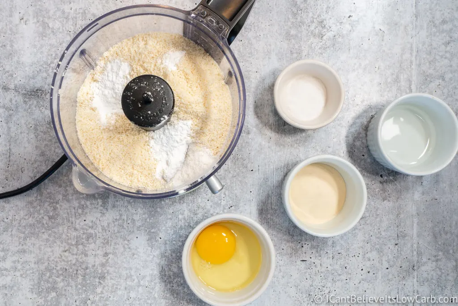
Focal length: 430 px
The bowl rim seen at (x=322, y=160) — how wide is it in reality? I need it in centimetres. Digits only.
8.0
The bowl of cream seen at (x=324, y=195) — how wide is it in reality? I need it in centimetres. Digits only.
8.4
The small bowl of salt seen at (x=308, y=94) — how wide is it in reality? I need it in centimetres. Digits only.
7.1
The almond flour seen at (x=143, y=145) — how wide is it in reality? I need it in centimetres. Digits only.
13.5
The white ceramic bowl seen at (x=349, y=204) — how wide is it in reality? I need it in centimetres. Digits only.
7.9
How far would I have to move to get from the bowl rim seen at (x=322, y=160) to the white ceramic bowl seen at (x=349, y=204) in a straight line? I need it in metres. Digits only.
0.057
